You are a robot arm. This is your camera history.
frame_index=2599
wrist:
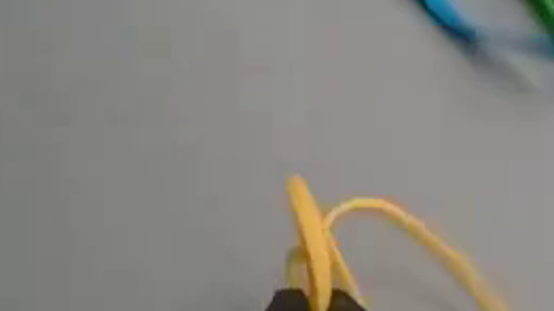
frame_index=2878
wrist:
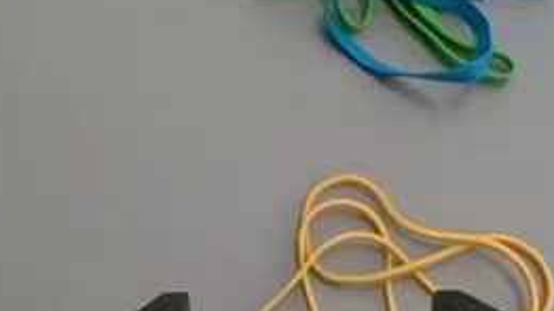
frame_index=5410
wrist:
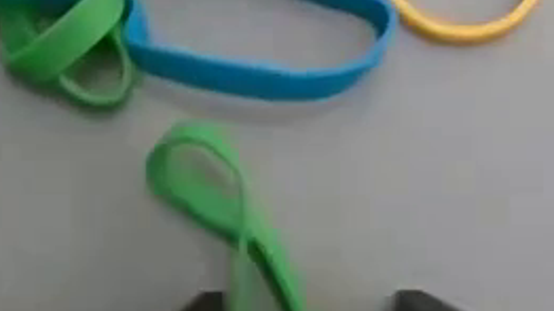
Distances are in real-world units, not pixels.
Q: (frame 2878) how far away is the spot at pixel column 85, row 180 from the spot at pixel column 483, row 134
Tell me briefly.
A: 14 centimeters
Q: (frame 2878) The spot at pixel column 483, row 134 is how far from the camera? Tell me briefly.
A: Looks like 25 centimeters.
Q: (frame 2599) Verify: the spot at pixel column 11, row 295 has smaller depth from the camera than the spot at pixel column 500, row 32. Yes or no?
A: yes
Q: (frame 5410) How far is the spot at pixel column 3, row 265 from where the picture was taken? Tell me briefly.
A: Somewhere near 9 centimeters.
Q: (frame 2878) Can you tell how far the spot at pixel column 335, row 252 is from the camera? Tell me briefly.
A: 23 centimeters, roughly.
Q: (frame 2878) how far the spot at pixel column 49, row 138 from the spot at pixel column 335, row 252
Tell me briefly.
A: 11 centimeters or so.
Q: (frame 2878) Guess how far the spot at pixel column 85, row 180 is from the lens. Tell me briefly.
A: 24 centimeters or so.
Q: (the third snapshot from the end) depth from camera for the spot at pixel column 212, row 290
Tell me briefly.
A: Depth: 14 centimeters.
